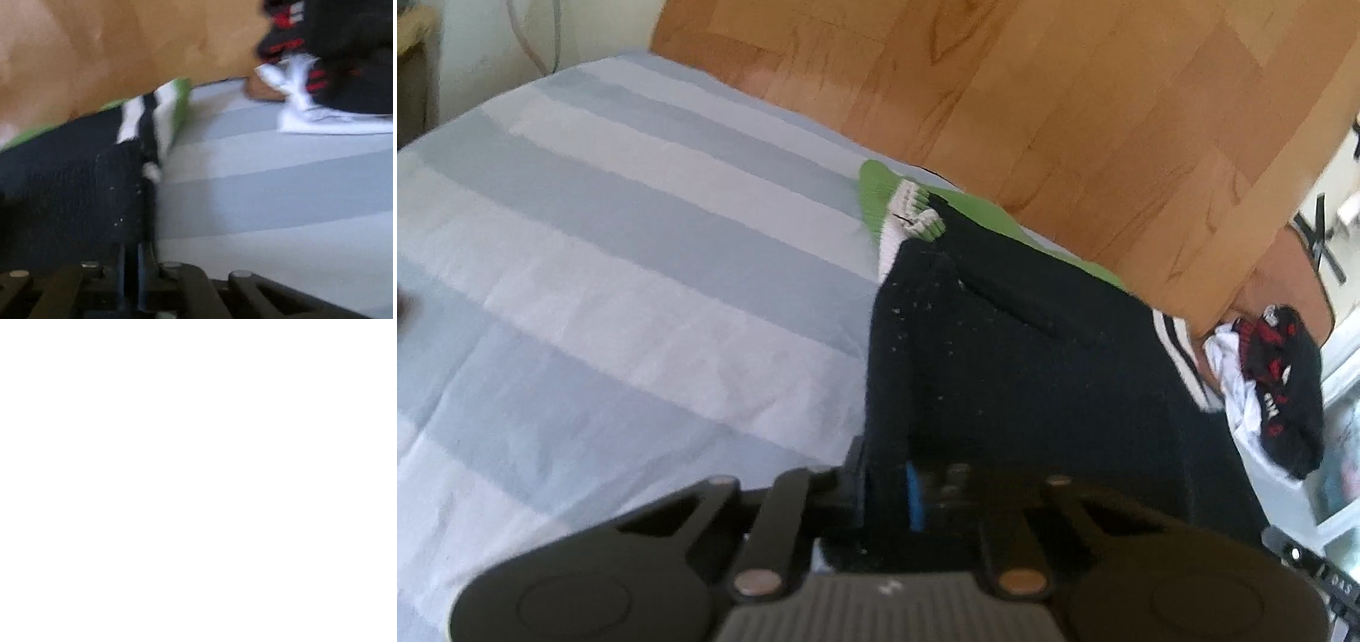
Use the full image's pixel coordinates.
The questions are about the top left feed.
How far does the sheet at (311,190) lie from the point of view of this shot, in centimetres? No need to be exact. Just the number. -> 20
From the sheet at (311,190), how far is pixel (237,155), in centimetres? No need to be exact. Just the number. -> 8
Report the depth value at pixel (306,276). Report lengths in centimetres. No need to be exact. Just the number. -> 15
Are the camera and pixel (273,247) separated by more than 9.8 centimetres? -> Yep
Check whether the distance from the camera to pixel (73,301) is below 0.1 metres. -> Yep
